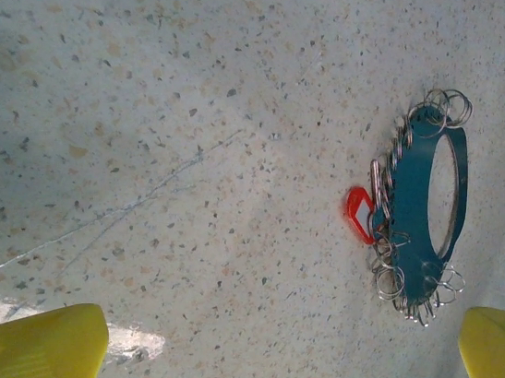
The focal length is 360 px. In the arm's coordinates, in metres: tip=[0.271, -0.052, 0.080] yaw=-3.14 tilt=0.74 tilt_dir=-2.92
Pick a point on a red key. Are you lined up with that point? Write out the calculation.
Red key: at (357, 215)
Going straight down, the gripper lands at: (165, 234)
Error right in the picture ≈ 0.119 m
Error up in the picture ≈ -0.021 m, ignoring height (the point only appears above the landing spot because of the viewpoint)
Picture right, in the arm's axes = (cos(yaw), sin(yaw)) = (cos(-3.14), sin(-3.14)) = (-1.000, -0.002)
Picture up, in the arm's axes = (-sin(yaw), cos(yaw)) = (0.002, -1.000)
Move = error right × picture right + error up × picture up = 0.119 × (-1.000, -0.002) + (-0.021) × (0.002, -1.000) = (-0.119, 0.021) m
Target = tip + move = (0.271, -0.052) + (-0.119, 0.021) = (0.152, -0.031) m
Distance to move = √((-0.119)² + 0.021²) = 0.121 m
Lined up (within 0.02 m)? 0.121 ≥ 0.02, so no
